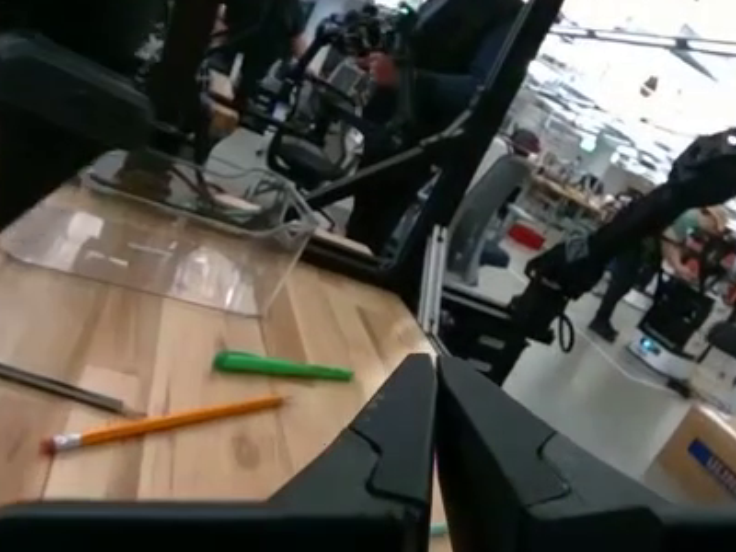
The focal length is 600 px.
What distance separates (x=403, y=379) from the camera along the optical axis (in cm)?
9.1

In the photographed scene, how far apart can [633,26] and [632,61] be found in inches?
9.44

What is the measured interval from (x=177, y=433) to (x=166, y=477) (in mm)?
42

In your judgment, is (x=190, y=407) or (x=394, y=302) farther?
(x=394, y=302)

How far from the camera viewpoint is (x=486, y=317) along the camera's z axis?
2.991ft

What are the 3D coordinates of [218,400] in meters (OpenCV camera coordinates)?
(-0.108, 0.090, 0.433)

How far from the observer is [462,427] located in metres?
0.080

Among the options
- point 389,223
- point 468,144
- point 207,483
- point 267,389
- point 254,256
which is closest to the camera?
point 207,483

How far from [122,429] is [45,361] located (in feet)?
0.258

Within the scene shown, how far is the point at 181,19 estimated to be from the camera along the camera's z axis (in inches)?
10.58

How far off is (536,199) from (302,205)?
166.52 inches

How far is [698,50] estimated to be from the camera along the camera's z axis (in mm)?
3993

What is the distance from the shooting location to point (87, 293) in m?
0.485

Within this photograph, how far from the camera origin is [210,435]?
395 millimetres

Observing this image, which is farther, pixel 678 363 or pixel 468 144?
pixel 678 363

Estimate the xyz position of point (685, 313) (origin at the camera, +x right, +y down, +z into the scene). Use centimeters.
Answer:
(231.9, 27.6, 425.0)

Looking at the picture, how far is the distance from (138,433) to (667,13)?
15.560 feet

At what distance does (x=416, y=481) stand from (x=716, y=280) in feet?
15.746

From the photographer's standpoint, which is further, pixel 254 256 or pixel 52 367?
pixel 254 256

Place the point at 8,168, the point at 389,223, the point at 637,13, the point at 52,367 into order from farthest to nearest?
the point at 637,13
the point at 389,223
the point at 52,367
the point at 8,168

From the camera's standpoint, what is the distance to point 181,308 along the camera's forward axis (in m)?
0.535

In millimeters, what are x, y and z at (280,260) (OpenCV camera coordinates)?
(-82, -15, 569)

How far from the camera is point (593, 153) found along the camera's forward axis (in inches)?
173.92
